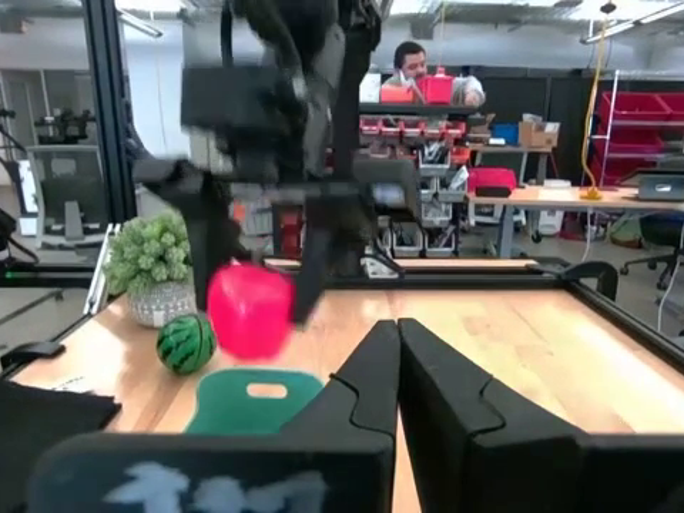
(1) Say whether the spot at (x=609, y=331) sits closer to the lens than the spot at (x=361, y=409) does.
Solution: Nope
(2) Say whether the spot at (x=465, y=456) sits closer to the lens than the spot at (x=602, y=252) does.
Solution: Yep
(3) Say whether the spot at (x=257, y=89) sits closer to the lens than the spot at (x=614, y=133) does.
Solution: Yep
